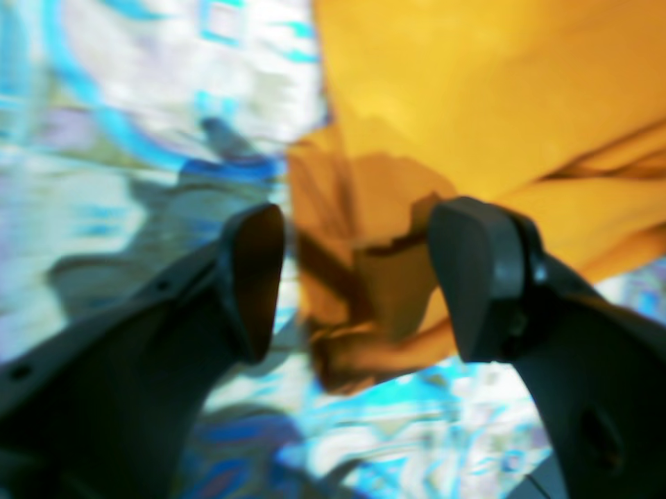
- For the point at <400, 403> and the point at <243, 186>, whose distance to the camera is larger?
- the point at <400, 403>
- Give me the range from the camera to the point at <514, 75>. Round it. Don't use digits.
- fourteen centimetres
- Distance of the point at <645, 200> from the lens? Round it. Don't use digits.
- fifteen centimetres
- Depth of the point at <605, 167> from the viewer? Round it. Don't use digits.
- fifteen centimetres
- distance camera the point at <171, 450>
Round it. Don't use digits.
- eight centimetres
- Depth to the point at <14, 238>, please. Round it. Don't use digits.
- twelve centimetres
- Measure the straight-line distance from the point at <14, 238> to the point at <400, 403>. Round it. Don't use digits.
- sixteen centimetres
